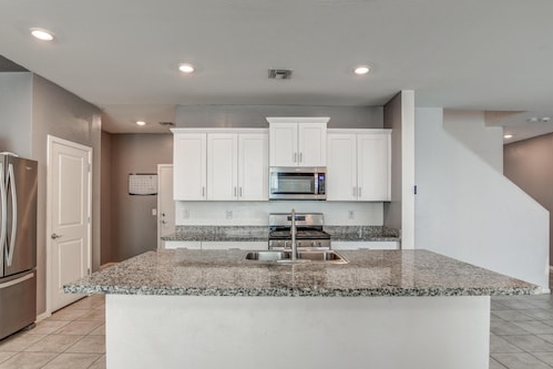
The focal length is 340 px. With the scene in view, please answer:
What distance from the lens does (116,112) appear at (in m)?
4.97

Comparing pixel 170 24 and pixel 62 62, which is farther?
pixel 62 62

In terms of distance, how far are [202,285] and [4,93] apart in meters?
3.34

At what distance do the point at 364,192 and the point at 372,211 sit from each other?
0.43 m

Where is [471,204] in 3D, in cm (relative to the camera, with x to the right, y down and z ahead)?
(273, 29, 469)

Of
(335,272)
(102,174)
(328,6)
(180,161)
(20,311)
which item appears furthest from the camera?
(102,174)

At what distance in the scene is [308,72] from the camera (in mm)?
3364

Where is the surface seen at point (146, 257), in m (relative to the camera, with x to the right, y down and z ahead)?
(-0.90, 0.51, 2.31)

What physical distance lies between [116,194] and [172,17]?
4.96 m

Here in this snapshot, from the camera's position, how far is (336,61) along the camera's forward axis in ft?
10.1

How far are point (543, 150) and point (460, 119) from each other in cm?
239

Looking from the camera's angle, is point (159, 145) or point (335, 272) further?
point (159, 145)

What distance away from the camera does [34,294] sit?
3278 mm

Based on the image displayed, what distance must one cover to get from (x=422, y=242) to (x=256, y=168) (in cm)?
250

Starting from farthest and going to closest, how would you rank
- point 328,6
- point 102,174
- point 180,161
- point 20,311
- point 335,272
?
point 102,174, point 180,161, point 20,311, point 328,6, point 335,272

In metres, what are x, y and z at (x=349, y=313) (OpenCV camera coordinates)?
(0.42, 0.74, 1.89)

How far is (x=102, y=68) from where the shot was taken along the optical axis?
3.27m

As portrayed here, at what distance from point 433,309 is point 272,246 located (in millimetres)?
2324

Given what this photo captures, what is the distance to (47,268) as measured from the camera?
3550 mm

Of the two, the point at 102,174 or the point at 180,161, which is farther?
the point at 102,174

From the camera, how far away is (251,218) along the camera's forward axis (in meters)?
4.55

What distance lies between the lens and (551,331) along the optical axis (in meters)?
3.17

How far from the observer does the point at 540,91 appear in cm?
389
